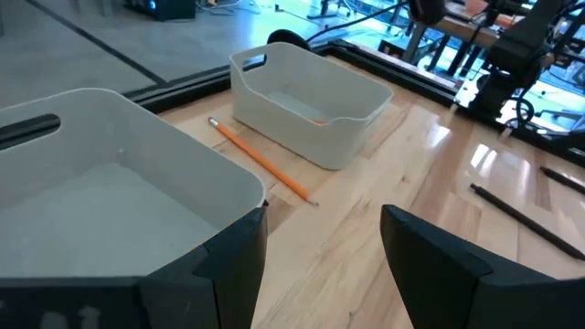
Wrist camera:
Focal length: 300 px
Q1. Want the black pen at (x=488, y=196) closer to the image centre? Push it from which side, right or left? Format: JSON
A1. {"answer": "right"}

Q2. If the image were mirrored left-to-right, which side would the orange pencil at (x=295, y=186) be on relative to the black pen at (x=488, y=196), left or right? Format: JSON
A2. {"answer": "right"}

